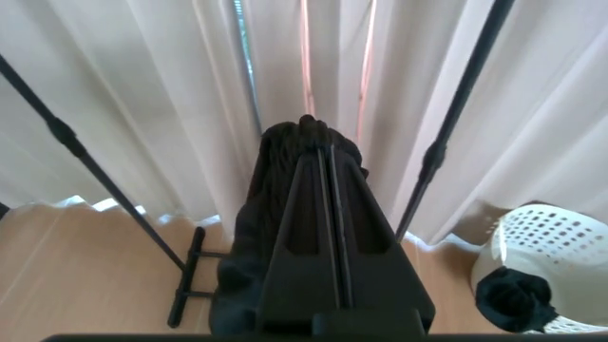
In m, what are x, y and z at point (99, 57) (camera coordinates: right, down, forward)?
(-0.466, -0.260, 0.697)

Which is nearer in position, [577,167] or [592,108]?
[592,108]

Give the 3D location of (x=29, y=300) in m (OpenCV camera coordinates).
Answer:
(-1.095, 0.518, 1.219)

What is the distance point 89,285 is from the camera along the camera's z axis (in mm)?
1250

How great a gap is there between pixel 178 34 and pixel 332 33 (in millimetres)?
321

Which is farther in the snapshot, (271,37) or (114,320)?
(114,320)

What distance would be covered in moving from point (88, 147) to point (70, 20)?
52.0 cm

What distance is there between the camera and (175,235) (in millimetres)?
1380

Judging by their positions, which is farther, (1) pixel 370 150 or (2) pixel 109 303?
(2) pixel 109 303

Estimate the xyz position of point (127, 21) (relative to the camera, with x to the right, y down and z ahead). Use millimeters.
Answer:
(-364, -311, 633)

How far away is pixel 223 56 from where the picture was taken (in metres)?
0.657

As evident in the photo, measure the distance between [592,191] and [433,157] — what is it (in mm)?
735

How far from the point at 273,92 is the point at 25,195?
139.5cm

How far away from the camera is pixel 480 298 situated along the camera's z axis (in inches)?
36.47

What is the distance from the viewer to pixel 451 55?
1.914 feet

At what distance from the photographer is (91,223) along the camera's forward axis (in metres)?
1.431

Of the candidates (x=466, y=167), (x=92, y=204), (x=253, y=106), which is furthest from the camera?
(x=92, y=204)

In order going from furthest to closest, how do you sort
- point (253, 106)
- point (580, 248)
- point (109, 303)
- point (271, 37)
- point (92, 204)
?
1. point (92, 204)
2. point (109, 303)
3. point (580, 248)
4. point (253, 106)
5. point (271, 37)

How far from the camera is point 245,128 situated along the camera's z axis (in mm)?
810

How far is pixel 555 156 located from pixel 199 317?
125.8 centimetres

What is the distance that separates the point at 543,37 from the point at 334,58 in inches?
15.14

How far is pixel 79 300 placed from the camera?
47.78 inches

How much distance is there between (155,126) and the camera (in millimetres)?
884
